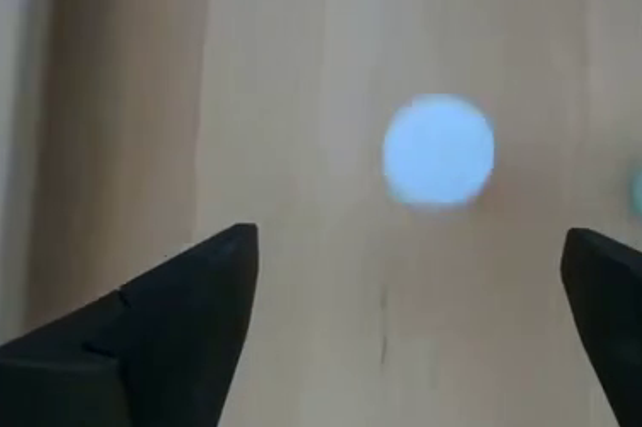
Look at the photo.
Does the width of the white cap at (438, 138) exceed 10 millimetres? Yes.
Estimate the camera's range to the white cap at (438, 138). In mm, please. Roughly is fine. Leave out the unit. 129
